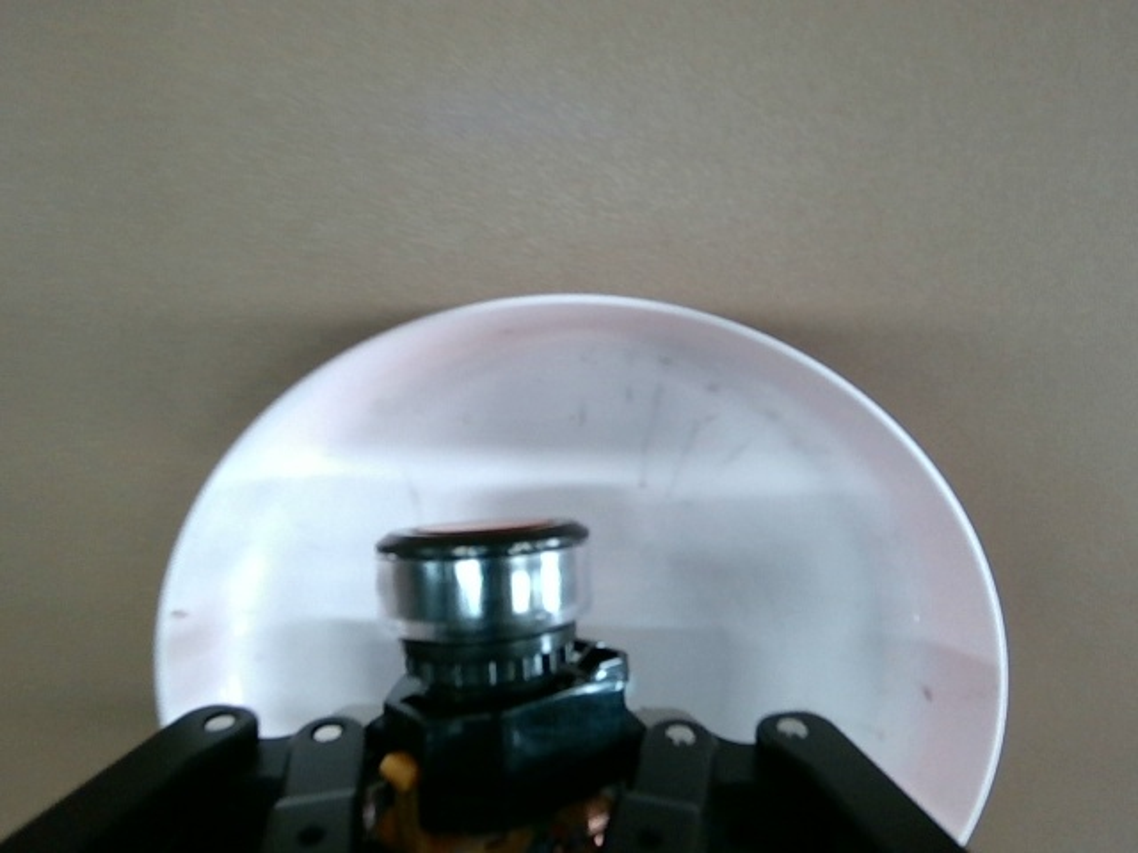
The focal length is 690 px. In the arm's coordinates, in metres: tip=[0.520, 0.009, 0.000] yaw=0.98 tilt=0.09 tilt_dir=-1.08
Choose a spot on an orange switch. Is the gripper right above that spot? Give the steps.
Orange switch: pixel (484, 596)
Where the gripper would land: (530, 666)
Gap right in the image ≈ -0.001 m
Gap up in the image ≈ 0.044 m
Image right, in the arm's axes = (cos(yaw), sin(yaw)) = (cos(0.98), sin(0.98)) = (0.557, 0.830)
Image up, in the arm's axes = (-sin(yaw), cos(yaw)) = (-0.830, 0.557)
Move = gap right · image right + gap up · image up = -0.001 · (0.557, 0.830) + 0.044 · (-0.830, 0.557) = (-0.037, 0.024) m
New position = tip + move = (0.520, 0.009) + (-0.037, 0.024) = (0.483, 0.033) m
Length of the move = √((-0.037)² + 0.024²) = 0.044 m
Lined up (within 0.02 m)? 0.044 ≥ 0.02, so no
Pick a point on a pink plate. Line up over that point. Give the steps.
Pink plate: pixel (765, 462)
Where the gripper would land: (530, 666)
Gap right in the image ≈ 0.054 m
Gap up in the image ≈ 0.054 m
Image right, in the arm's axes = (cos(yaw), sin(yaw)) = (cos(0.98), sin(0.98)) = (0.557, 0.830)
Image up, in the arm's axes = (-sin(yaw), cos(yaw)) = (-0.830, 0.557)
Move = gap right · image right + gap up · image up = 0.054 · (0.557, 0.830) + 0.054 · (-0.830, 0.557) = (-0.015, 0.075) m
New position = tip + move = (0.520, 0.009) + (-0.015, 0.075) = (0.505, 0.084) m
Length of the move = √((-0.015)² + 0.075²) = 0.076 m
Lined up before the move (within 0.02 m)? 0.076 ≥ 0.02, so no
